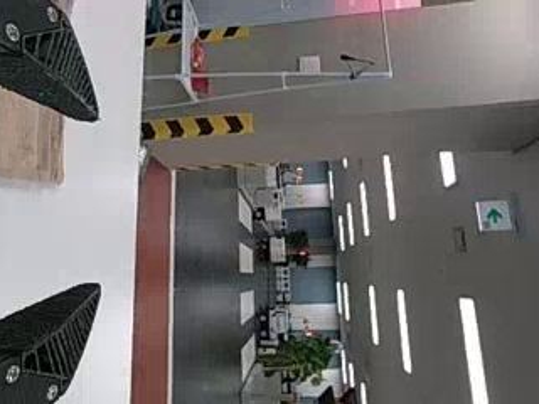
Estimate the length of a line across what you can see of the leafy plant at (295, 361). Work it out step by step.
Real span ≈ 92.2 cm
Opposite edges: (293, 377), (300, 339)
Span in the image = √((300 - 293)² + (377 - 339)²) = 39 px
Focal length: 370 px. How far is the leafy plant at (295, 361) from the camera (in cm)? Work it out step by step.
Depth = focal length × real span / span in the image = 370 × 92.2 / 39 = 874.7 cm
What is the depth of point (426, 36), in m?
2.127
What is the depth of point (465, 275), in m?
3.657
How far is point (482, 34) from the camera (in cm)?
208.2
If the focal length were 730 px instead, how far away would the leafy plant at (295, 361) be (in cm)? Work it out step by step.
Depth = focal length × real span / span in the image = 730 × 92.2 / 39 = 1725.8 cm
